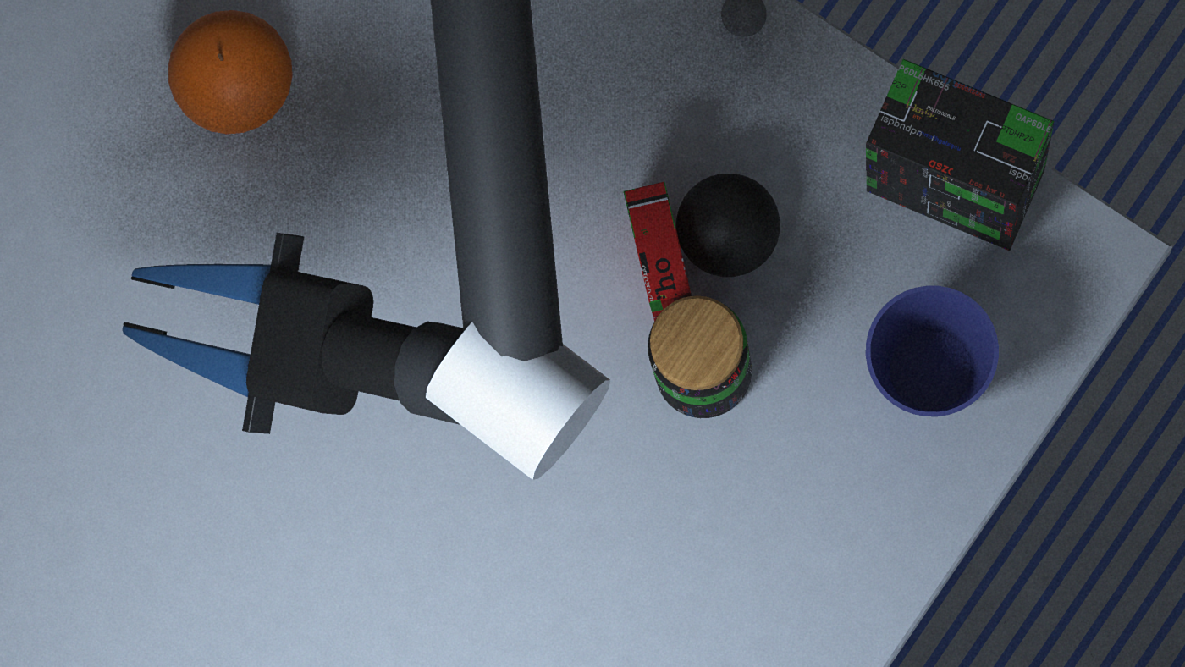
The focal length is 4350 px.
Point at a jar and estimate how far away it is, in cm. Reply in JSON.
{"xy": [700, 356], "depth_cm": 268.6}
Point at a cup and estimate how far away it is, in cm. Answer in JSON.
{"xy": [932, 350], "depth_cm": 279.7}
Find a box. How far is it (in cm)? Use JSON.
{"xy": [956, 154], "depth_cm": 266.7}
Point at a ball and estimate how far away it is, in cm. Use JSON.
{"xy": [743, 17], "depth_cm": 281.5}
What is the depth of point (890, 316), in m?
2.743
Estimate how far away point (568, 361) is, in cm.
246.9
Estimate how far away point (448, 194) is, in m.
2.838
